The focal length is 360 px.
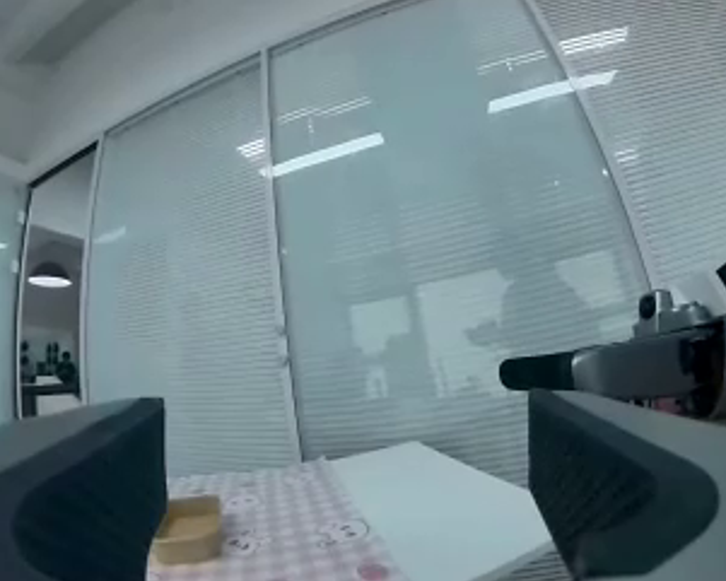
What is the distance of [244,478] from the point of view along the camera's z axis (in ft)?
2.80

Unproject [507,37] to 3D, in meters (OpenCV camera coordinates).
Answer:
(0.523, -0.880, 1.032)

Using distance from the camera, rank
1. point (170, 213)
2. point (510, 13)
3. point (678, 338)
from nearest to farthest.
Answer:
point (678, 338), point (510, 13), point (170, 213)

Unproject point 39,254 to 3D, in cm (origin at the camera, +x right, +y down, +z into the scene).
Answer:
(-226.6, -16.3, 204.6)

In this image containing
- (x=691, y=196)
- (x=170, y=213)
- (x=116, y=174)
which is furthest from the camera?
(x=116, y=174)

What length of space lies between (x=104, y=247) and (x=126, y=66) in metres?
1.15

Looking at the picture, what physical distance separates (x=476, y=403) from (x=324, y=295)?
0.56 m

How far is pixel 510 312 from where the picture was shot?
3.218 feet

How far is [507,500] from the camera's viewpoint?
1.871 ft

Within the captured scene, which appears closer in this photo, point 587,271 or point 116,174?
point 587,271

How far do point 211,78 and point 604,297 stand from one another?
180.3cm

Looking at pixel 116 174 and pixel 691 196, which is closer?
pixel 691 196

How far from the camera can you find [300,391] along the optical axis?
1.15 meters

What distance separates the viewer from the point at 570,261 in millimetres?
936

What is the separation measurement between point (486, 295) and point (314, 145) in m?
0.78

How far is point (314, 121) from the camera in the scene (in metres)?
1.24

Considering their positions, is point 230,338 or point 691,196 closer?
point 691,196

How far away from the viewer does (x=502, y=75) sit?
3.378 ft

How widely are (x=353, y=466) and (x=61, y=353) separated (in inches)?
94.55

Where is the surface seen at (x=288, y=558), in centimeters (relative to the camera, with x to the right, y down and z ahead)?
(-10.9, 40.5, 49.2)

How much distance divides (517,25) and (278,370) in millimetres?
1472

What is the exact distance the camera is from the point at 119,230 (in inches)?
60.16

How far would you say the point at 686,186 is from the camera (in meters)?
0.84
